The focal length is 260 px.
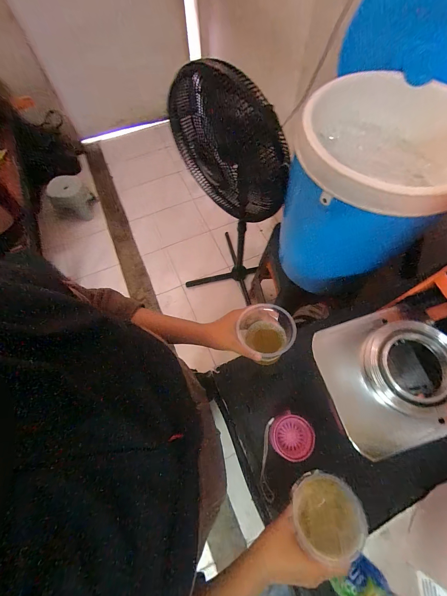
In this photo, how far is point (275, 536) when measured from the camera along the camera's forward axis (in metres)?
0.346

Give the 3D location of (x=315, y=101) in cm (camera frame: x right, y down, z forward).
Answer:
(19.1, -40.6, 54.8)

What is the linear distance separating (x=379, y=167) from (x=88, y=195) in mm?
1894

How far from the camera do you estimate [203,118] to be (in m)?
0.734

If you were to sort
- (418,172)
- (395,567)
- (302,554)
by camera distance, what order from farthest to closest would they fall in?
(418,172) → (395,567) → (302,554)

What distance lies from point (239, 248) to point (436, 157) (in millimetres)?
1171

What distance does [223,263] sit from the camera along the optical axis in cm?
171.9

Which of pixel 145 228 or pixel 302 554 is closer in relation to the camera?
pixel 302 554

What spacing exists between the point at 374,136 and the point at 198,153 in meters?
0.516

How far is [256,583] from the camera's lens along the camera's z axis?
326 mm

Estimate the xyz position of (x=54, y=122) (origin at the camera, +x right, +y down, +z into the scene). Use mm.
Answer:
(-1192, -1235, 1864)

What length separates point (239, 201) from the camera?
984mm

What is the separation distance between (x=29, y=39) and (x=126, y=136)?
3.249ft

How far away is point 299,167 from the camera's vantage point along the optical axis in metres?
0.612

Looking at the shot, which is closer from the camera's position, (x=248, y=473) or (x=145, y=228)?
(x=248, y=473)

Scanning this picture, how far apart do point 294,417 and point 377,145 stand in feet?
2.020

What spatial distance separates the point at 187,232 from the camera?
1755 mm

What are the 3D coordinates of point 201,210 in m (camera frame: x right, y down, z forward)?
(-0.144, -0.579, 1.762)

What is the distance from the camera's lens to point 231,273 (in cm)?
156.1

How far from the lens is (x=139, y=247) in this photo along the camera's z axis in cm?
182.8

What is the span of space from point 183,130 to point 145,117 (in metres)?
1.737

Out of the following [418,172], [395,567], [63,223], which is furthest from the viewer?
[63,223]

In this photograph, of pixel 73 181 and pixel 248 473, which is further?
pixel 73 181
